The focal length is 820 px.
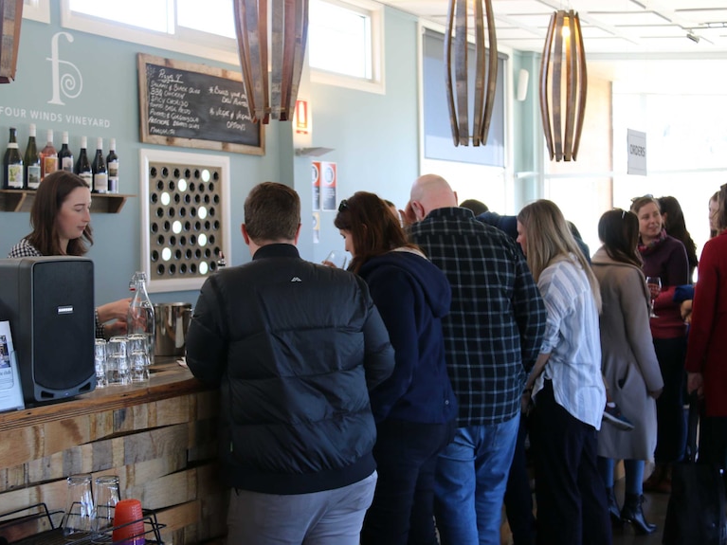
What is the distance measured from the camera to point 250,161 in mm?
6273

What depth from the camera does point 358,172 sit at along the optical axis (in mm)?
7314

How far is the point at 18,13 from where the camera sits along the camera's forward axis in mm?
2075

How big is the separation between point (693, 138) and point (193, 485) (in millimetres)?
8982

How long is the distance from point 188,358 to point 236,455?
11.2 inches

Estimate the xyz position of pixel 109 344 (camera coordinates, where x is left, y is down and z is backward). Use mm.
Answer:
(725, 206, -2360)

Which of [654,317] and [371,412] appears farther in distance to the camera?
[654,317]

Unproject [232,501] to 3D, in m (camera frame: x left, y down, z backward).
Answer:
(0.35, 0.61, -2.20)

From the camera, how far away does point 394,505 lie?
250 centimetres

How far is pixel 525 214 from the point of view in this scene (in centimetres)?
337

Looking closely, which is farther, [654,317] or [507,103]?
[507,103]

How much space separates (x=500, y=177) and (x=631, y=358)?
5.93 metres

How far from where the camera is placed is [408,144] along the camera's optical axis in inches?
310

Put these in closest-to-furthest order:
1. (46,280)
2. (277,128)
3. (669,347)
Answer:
1. (46,280)
2. (669,347)
3. (277,128)

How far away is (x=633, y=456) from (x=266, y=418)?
2.30 meters

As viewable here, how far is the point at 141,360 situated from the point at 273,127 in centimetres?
430

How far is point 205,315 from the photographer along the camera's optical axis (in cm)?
211

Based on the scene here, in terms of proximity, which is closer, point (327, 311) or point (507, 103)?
point (327, 311)

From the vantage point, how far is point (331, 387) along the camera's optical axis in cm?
214

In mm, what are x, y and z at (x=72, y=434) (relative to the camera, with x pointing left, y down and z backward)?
(734, 409, -2087)

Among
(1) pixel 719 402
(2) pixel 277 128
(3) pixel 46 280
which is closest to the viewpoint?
(3) pixel 46 280

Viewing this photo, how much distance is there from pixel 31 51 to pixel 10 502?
3.48 metres

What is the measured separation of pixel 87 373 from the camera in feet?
7.07
